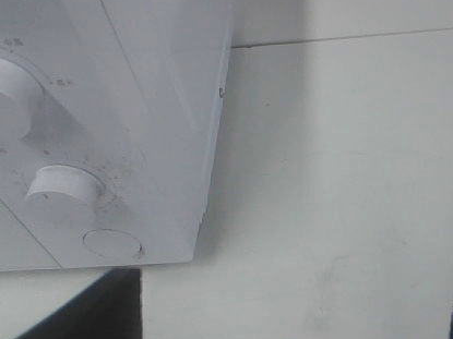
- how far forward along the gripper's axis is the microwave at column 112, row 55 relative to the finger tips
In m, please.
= 0.156
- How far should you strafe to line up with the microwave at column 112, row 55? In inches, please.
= 3.2 to the left
